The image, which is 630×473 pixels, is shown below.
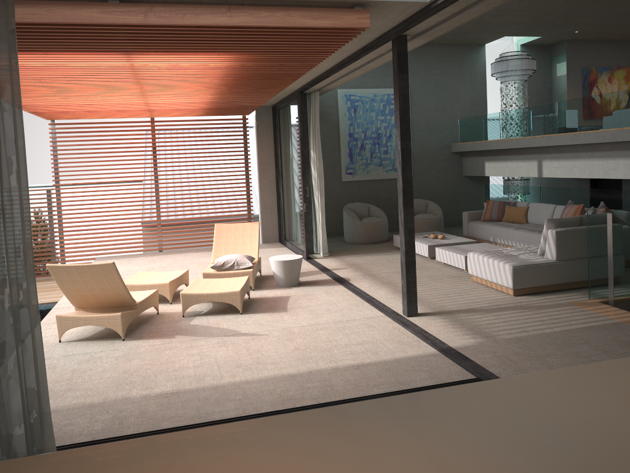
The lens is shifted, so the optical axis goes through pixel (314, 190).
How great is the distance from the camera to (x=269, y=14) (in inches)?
167

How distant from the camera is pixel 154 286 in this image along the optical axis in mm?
6851

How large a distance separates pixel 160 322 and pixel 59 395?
189 centimetres

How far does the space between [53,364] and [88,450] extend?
3871 millimetres

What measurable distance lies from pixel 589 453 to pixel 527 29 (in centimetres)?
1166

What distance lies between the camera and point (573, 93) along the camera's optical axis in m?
13.1

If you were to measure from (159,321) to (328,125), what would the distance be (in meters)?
6.97

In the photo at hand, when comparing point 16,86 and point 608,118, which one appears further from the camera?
point 608,118

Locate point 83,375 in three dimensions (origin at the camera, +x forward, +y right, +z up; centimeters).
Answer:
(459, -196, -156)

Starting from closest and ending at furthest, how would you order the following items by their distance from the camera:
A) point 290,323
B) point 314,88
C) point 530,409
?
point 530,409, point 290,323, point 314,88

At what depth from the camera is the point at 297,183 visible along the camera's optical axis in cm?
989

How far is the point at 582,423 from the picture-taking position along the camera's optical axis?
155cm

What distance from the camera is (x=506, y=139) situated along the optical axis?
10.7 m

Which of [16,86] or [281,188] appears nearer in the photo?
[16,86]

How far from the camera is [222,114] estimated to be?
11239mm

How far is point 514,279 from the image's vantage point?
20.7 feet

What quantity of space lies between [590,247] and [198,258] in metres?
6.79

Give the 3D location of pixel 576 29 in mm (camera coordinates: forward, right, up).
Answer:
(11837, 5686, 3514)

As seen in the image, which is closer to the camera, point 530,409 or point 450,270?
point 530,409

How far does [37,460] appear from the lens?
149cm

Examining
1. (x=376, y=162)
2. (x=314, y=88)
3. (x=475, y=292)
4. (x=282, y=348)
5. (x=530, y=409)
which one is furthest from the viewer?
(x=376, y=162)

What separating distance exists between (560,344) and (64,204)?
16.5 metres

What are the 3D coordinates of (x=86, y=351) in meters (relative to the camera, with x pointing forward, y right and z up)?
(5.21, -2.19, -1.54)
